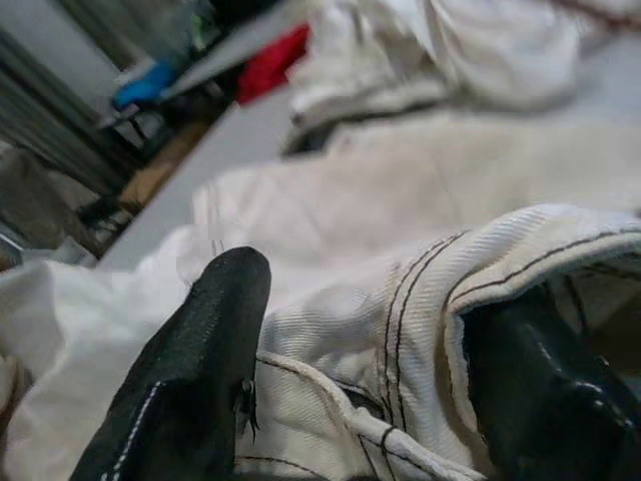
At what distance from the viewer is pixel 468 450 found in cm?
7.4

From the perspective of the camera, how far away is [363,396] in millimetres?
93

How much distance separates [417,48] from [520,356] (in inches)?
14.77

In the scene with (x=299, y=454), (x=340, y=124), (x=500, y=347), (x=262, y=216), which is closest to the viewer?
(x=500, y=347)

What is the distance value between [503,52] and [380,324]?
0.924 ft

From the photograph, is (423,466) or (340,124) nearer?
(423,466)

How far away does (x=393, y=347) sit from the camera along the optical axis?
0.083m

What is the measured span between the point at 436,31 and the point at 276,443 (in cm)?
35.0

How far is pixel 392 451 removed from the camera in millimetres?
71

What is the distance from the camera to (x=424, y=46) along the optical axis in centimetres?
36.2

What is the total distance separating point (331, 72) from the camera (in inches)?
17.47

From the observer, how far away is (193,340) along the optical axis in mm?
64

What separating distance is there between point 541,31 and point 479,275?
293 mm

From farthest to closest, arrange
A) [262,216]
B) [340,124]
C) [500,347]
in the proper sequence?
[340,124] > [262,216] > [500,347]

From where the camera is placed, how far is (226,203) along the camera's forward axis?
32.6 cm

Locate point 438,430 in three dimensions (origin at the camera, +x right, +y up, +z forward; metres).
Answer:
(0.022, -0.036, 0.076)

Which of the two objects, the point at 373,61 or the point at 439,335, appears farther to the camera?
the point at 373,61

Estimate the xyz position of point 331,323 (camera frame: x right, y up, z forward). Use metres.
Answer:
(0.002, -0.021, 0.100)

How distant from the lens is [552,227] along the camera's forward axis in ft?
0.221

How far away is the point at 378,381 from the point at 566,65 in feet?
0.946

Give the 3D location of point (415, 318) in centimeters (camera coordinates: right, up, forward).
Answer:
(1.8, -1.5, 7.8)

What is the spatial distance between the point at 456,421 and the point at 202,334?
50 mm

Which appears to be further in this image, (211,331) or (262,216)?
(262,216)
